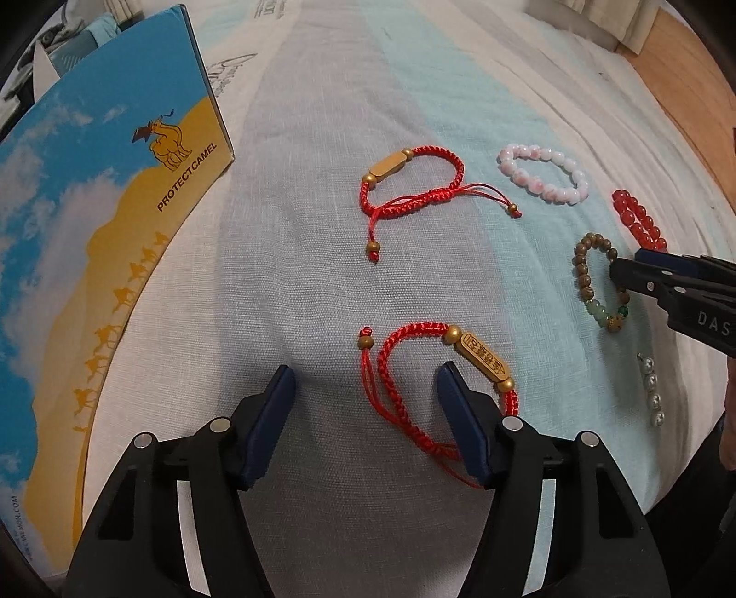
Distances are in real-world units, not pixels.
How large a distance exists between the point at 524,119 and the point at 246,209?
0.264 metres

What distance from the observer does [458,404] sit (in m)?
0.090

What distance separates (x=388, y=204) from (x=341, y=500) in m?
0.139

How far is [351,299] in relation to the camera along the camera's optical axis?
12.5 cm

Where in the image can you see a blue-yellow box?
(92, 220)

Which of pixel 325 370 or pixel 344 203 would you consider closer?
pixel 325 370

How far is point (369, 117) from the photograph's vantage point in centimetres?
18.3

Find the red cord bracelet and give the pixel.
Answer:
(437, 390)

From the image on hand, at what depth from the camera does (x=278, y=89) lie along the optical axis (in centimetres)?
20.8

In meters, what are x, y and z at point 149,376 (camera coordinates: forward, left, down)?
(0.107, 0.108, 0.037)

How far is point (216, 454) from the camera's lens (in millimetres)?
62

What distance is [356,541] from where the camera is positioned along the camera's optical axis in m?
0.087

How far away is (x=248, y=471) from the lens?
0.062 metres

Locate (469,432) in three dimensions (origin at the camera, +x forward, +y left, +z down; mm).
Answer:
(78, -33, 41)

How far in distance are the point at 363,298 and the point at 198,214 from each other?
11.2 centimetres

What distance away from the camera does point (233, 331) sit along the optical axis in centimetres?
11.8

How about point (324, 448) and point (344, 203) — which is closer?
point (324, 448)

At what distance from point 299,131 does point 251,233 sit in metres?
0.095

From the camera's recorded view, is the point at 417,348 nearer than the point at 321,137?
Yes
